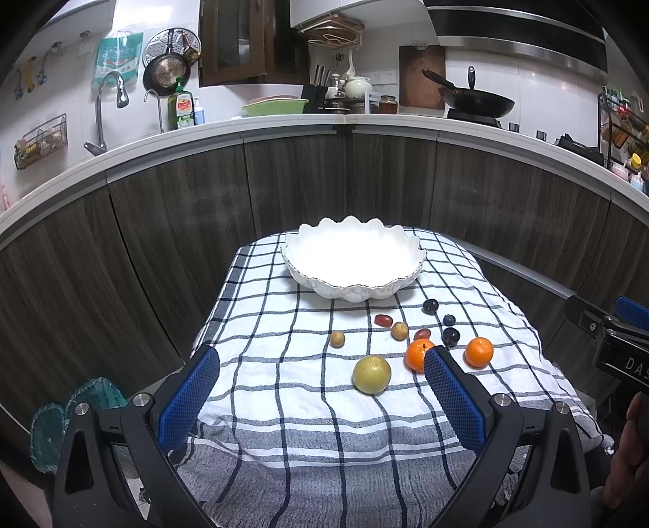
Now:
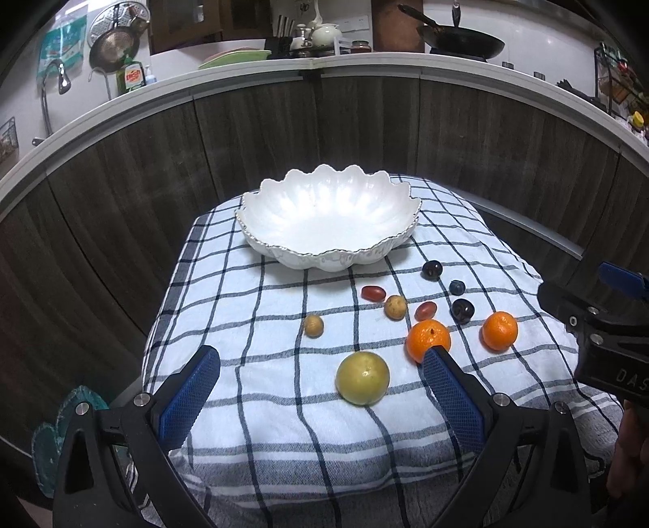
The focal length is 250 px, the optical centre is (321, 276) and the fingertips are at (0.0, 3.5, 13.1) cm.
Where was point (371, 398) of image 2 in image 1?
[377, 388]
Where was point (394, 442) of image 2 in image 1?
[392, 421]
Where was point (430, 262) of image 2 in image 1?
[429, 300]
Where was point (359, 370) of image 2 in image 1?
[369, 364]
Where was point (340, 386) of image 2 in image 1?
[355, 379]
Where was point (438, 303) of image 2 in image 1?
[432, 330]
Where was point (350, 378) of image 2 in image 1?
[363, 370]
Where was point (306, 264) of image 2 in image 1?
[335, 294]
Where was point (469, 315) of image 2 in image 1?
[456, 340]
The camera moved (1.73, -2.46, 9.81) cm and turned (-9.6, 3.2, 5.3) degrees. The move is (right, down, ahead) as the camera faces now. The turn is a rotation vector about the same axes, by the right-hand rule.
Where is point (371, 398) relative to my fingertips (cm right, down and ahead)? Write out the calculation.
Match in image 1: (377, 388)
Lens distortion: noticeable, but triangulation still works here
Corrected for the turn = (377, 388) rotated by (9.6, -3.2, -5.3) degrees = (367, 335)
Shift in y = 335 - 398 = -63 px
Pixels from centre = 335 - 276 = 59 px
Depth = (focal length * move down - pixels from centre * move ahead) / shift = (250 * (-2.46) - 59 * 9.81) / (-63) = (-615 - 578.79) / (-63) = -1193.79 / (-63) = 18.9 cm
Right of the camera: about 4.2 cm
Down from the camera: about 10.2 cm
Offset = (right, down, depth) - fingertips = (4.2, 10.2, 18.9) - (0.0, 3.5, 13.1) = (4.2, 6.7, 5.8) cm
Between the fingers? no
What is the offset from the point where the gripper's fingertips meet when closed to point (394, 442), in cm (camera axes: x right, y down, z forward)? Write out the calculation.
Match in image 1: (392, 421)
Lens distortion: too large to triangulate
Depth by eye: about 16.6 cm
Right of the camera: about 6.0 cm
Down from the camera: about 13.6 cm
Offset = (right, down, depth) - fingertips = (6.0, 13.6, 16.6) - (0.0, 3.5, 13.1) = (6.0, 10.1, 3.5) cm
Between the fingers? no
